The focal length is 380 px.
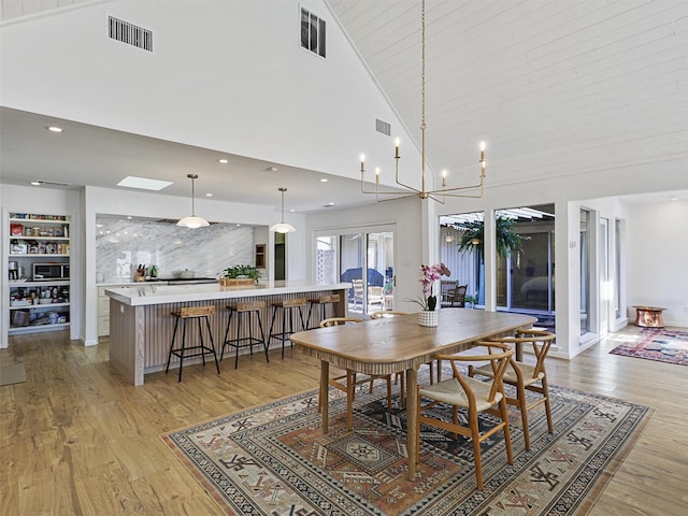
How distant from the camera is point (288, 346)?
5.94 meters

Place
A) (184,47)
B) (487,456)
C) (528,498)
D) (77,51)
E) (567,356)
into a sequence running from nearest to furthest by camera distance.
(528,498) → (487,456) → (77,51) → (184,47) → (567,356)

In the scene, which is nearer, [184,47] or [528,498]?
[528,498]

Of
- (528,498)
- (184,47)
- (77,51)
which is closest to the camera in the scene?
(528,498)

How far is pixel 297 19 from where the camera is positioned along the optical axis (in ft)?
15.4

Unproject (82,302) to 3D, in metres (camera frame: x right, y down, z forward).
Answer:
(-4.27, 0.73, 6.21)

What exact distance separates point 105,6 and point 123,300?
2852 millimetres

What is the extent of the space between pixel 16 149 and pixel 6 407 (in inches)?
102

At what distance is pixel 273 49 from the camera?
4430 mm

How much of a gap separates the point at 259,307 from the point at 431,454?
302 centimetres

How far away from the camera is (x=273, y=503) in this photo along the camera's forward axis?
2.12 m

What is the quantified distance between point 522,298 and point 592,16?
378cm

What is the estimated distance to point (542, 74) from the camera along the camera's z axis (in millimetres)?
4430

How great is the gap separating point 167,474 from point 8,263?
223 inches

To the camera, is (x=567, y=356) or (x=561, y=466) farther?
(x=567, y=356)

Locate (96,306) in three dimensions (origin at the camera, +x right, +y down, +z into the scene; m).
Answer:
(-3.90, 0.77, 5.99)

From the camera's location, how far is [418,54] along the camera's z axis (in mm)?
4996

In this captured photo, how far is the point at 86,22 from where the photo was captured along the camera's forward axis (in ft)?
10.4

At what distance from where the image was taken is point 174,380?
428 cm

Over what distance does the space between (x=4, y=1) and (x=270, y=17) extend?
246cm

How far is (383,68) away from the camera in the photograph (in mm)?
5453

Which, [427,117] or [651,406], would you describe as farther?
[427,117]

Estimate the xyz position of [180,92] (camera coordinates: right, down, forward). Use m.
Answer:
(-1.58, -1.60, 3.68)
